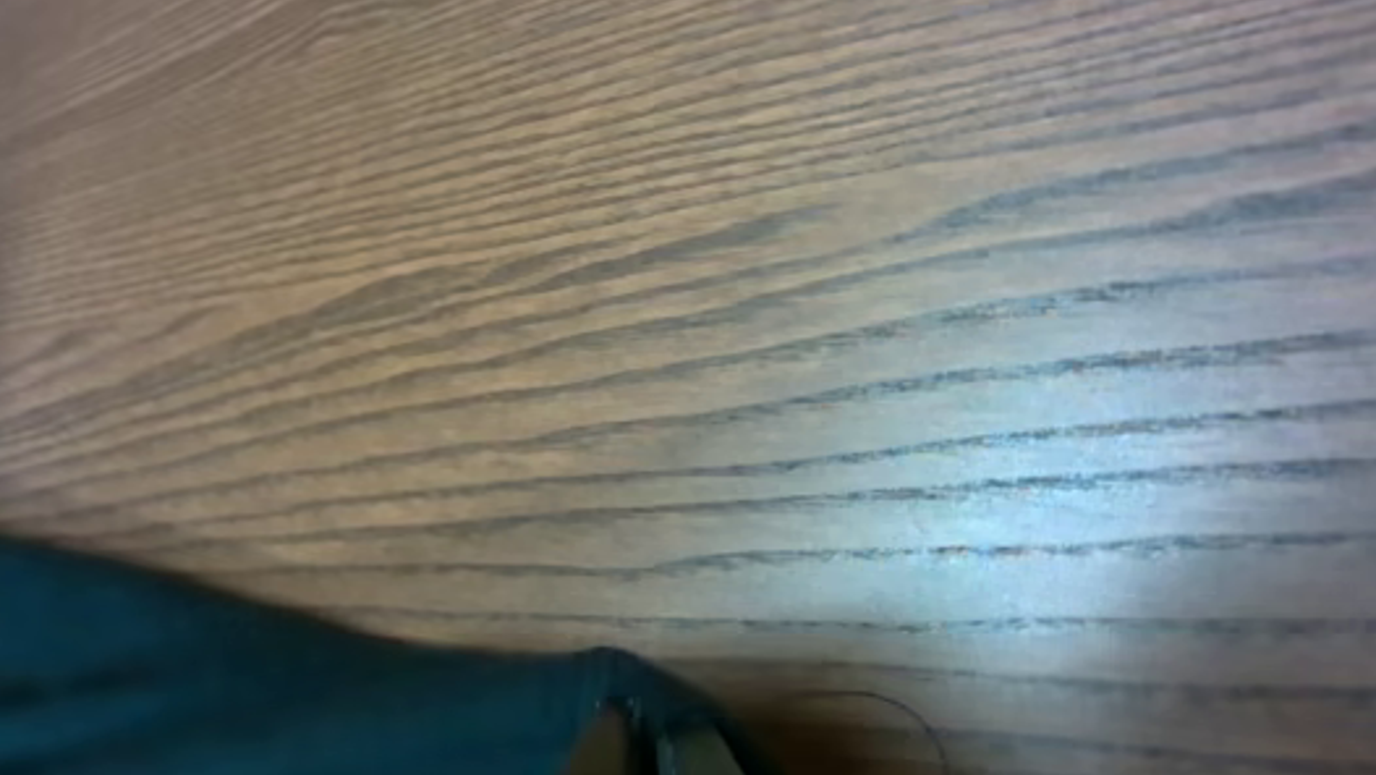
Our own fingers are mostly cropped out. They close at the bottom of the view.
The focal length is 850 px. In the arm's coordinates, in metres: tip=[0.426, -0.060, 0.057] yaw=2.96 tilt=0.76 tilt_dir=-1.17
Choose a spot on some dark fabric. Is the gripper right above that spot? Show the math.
Dark fabric: at (111, 737)
Spot straight below the gripper: (815, 686)
Error right in the picture ~ -0.201 m
Error up in the picture ~ -0.025 m
Picture right, in the arm's axes = (cos(yaw), sin(yaw)) = (cos(2.96), sin(2.96)) = (-0.984, 0.181)
Picture up, in the arm's axes = (-sin(yaw), cos(yaw)) = (-0.181, -0.984)
Move = error right * picture right + error up * picture up = -0.201 * (-0.984, 0.181) + (-0.025) * (-0.181, -0.984) = (0.202, -0.012) m
Target = tip + move = (0.426, -0.060) + (0.202, -0.012) = (0.628, -0.072) m
Length of the move = sqrt(0.202**2 + (-0.012)**2) = 0.202 m
Lined up (within 0.02 m)? 0.202 >= 0.02, so no
